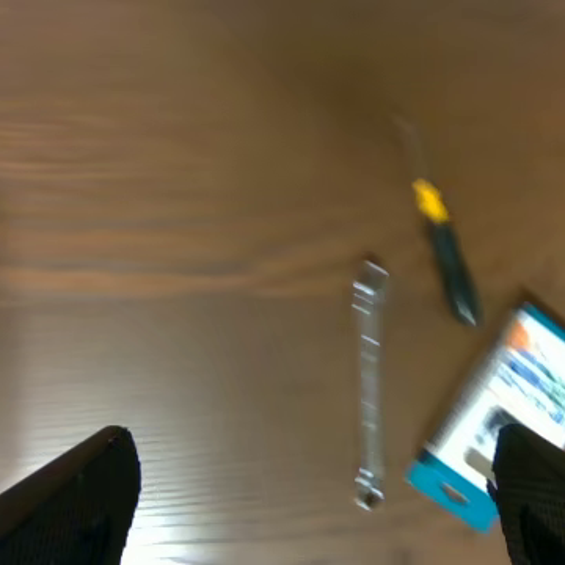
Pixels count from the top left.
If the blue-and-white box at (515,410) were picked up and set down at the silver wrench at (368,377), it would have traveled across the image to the left.
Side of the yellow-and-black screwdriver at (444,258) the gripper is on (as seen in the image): left
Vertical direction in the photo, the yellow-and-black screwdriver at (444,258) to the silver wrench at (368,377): down.
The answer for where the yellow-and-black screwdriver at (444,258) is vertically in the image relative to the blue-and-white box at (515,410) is up.
